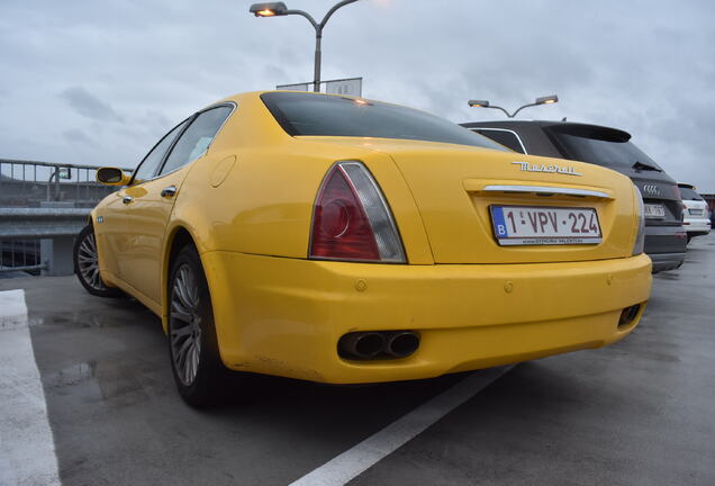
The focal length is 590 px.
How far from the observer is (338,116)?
2.77m

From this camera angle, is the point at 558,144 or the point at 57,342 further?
the point at 558,144

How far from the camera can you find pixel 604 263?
7.93 feet

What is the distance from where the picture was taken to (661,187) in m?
5.24

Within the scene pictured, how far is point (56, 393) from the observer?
107 inches

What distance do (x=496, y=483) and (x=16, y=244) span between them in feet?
26.1

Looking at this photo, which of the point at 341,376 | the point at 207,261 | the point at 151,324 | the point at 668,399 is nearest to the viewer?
the point at 341,376

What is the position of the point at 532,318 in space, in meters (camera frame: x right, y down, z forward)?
(0.62, 0.27, 2.09)

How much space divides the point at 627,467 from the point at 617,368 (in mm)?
1394

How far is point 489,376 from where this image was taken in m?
3.13

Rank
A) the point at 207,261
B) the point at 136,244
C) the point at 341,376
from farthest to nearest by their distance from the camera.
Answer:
the point at 136,244, the point at 207,261, the point at 341,376

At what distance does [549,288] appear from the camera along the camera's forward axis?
7.00ft

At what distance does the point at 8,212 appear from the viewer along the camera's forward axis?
6273 mm

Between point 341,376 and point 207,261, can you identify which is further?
point 207,261

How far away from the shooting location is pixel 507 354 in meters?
2.09

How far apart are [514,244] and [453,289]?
358 millimetres

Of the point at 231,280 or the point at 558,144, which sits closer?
the point at 231,280

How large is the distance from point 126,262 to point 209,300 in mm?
1768

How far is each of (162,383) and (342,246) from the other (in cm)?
149

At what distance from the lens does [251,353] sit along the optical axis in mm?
2131

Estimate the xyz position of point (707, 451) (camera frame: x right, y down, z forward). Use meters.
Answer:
(1.33, 0.79, 2.26)

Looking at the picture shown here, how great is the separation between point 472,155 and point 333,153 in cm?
53

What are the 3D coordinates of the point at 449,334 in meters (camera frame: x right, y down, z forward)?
(0.30, 0.30, 1.96)
